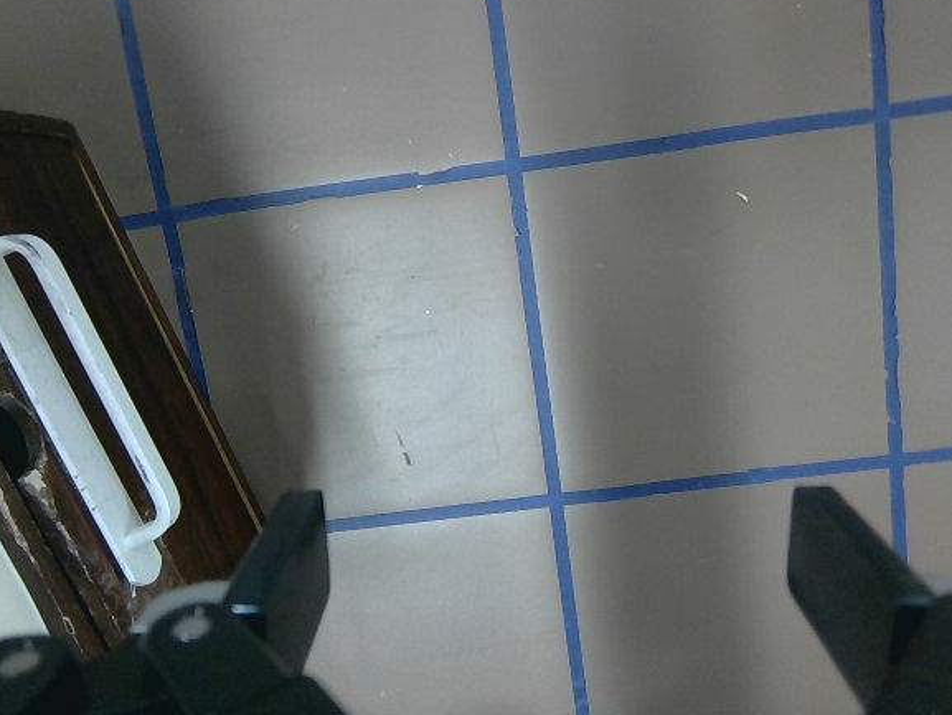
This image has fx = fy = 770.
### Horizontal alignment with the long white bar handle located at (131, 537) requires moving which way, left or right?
Easy: left.

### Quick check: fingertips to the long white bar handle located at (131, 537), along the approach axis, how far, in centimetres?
The long white bar handle located at (131, 537) is 19.6 cm ahead.

